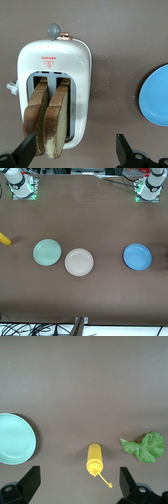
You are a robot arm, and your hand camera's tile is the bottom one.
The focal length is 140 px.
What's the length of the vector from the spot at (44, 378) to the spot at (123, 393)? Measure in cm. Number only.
28.5
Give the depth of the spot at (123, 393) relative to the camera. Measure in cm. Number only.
46.7
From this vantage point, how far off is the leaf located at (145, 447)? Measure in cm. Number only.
48.5
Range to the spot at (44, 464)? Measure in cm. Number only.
54.7
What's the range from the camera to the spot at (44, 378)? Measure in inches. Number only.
18.8
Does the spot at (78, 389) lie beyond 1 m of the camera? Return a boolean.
false
